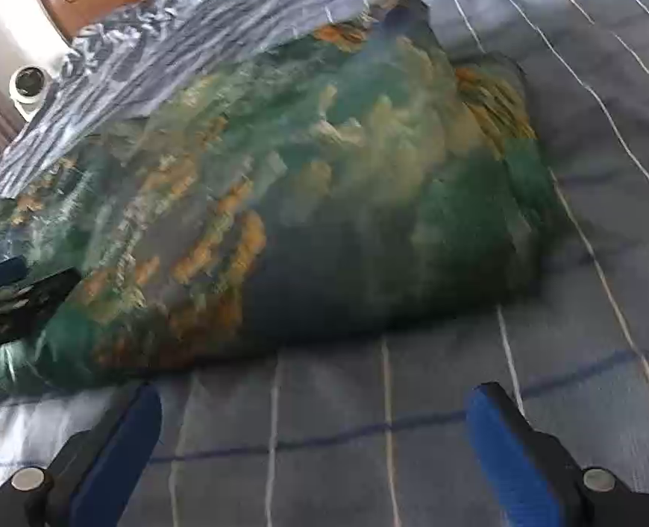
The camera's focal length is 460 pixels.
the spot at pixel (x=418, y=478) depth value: 13.3 cm.
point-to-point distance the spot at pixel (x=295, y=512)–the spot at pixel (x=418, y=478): 4.4 cm.
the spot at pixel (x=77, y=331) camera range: 20.7 cm.
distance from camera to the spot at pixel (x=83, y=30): 146.6 cm.
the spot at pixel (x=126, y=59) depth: 109.6 cm.
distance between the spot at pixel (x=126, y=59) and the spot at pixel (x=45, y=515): 130.2 cm.
